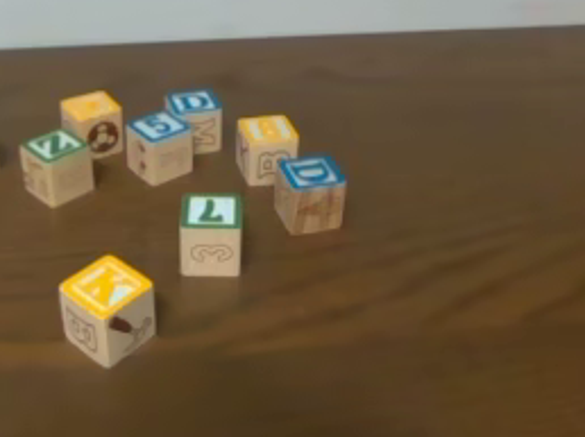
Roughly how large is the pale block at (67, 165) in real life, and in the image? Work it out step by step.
True span ≈ 3.8 cm
Opposite edges: (25, 177), (91, 159)
Span in the image = √((91 − 25)² + (177 − 159)²) = 68 px
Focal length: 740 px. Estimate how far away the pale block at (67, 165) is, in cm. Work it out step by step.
Depth = focal length × true span / span in the image = 740 × 3.8 / 68 = 41.4 cm
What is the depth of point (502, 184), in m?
0.44
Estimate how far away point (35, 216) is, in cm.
41.0
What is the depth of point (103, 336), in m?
0.31
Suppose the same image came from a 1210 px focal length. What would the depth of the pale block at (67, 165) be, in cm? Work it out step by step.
Depth = focal length × true span / span in the image = 1210 × 3.8 / 68 = 67.6 cm
